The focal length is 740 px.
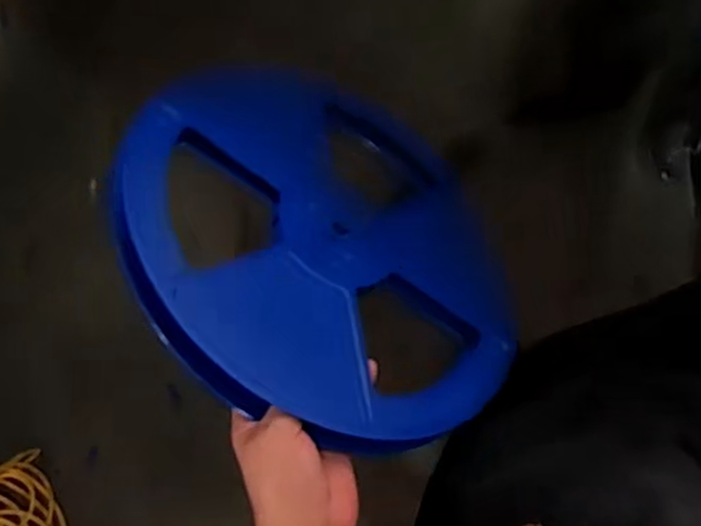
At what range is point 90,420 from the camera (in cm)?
140.6

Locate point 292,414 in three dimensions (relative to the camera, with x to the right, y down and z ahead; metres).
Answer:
(-0.035, 0.093, 0.449)

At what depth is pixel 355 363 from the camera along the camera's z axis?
49.8 cm

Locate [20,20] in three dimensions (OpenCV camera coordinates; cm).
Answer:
(-63.6, -46.8, 139.1)

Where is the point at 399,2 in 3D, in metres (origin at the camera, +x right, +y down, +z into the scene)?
(0.082, -0.443, 1.260)

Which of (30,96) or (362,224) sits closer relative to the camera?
(362,224)

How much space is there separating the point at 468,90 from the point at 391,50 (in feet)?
0.49

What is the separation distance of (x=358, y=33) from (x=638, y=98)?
0.47 metres

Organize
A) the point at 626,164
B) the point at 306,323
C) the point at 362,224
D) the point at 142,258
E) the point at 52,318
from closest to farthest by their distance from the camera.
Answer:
1. the point at 142,258
2. the point at 306,323
3. the point at 362,224
4. the point at 626,164
5. the point at 52,318

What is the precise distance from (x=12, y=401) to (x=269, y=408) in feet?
3.69

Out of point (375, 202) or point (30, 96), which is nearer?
point (375, 202)

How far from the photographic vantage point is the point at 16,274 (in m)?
1.40

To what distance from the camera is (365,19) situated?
1285mm

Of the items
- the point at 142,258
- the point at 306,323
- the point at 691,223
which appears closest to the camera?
the point at 142,258

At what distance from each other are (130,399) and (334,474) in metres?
1.08

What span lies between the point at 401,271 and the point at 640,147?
29.70 inches

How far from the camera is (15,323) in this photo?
4.560ft

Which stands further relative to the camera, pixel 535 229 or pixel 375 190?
pixel 535 229

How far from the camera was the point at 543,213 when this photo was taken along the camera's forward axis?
4.242ft

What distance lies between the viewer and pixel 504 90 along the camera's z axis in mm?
1256

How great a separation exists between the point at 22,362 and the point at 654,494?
4.184 feet

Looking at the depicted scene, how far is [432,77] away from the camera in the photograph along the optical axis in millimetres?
1279

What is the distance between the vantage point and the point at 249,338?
0.46 metres
